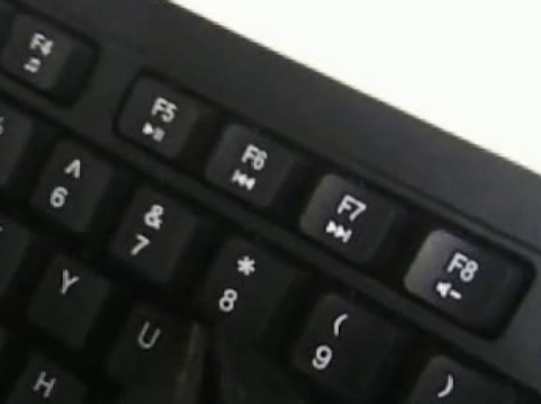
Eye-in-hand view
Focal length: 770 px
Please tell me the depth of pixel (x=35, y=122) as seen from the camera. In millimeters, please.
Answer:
146 millimeters
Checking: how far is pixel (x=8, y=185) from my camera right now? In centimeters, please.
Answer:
14.8 centimeters
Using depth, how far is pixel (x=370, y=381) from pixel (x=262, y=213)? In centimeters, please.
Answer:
3.3 centimeters
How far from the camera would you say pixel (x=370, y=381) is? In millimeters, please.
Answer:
129 millimeters
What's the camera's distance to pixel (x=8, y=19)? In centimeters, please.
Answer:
14.9 centimeters
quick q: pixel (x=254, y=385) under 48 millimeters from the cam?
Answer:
No
